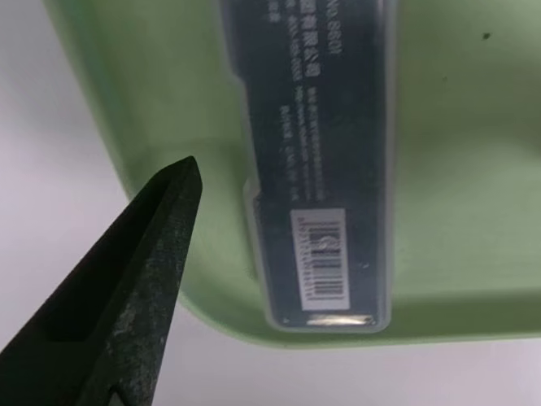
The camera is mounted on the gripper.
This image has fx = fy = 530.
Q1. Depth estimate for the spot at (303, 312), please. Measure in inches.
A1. 5.8

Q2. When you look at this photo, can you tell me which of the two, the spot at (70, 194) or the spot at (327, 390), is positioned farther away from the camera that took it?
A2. spot at (327, 390)

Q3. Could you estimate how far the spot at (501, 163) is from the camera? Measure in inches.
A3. 5.0

